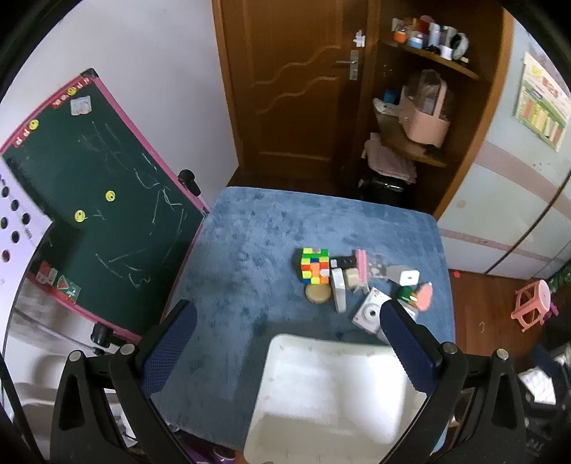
1. Give me the depth of the shallow white rectangular plastic tray at x=332, y=400. (in cm)
31.7 cm
2. Tell me how far into the scene the surface at x=339, y=281 sits, measured from the camera. (in cm)
40.8 cm
3. What's the z-distance of the surface at x=184, y=224 from the camera (cm)?
65.7 cm
